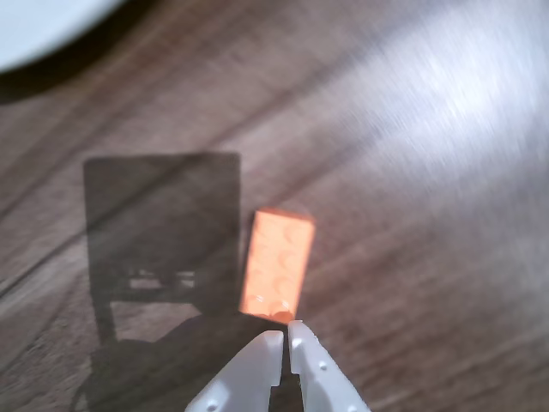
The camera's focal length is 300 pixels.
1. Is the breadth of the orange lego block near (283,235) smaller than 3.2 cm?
yes
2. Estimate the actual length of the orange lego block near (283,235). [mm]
Probably 32 mm.
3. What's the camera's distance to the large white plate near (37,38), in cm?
Approximately 8.8 cm.
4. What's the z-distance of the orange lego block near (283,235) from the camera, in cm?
I'd estimate 8.5 cm.
